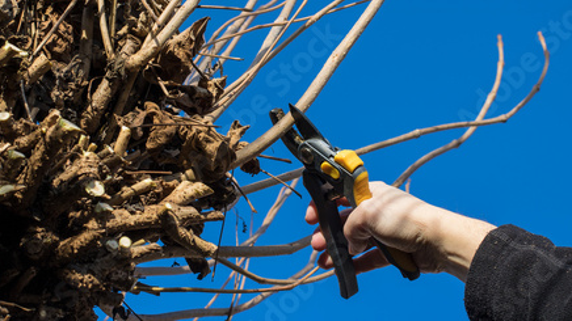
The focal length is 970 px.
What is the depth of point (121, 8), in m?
0.94
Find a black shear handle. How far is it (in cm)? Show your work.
Position in the image: (333, 235)
Opposite edges: (306, 170), (352, 295)
Size in the image = √((352 − 306)² + (295 − 170)²) = 133 px
Actual size ≈ 12.8 cm
Depth = focal length × actual size / size in the image = 970 × 12.8 / 133 = 93.4 cm
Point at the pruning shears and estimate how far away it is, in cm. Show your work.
Position in the image: (332, 186)
Opposite edges: (291, 105), (409, 279)
Size in the image = √((409 − 291)² + (279 − 105)²) = 210 px
Actual size ≈ 20.1 cm
Depth = focal length × actual size / size in the image = 970 × 20.1 / 210 = 92.8 cm
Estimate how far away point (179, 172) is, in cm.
90.8
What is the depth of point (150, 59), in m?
0.89
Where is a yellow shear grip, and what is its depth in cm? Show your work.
Position in the image: (360, 178)
Opposite edges: (344, 150), (365, 199)
Size in the image = √((365 − 344)² + (199 − 150)²) = 53 px
Actual size ≈ 4.9 cm
Depth = focal length × actual size / size in the image = 970 × 4.9 / 53 = 89.7 cm
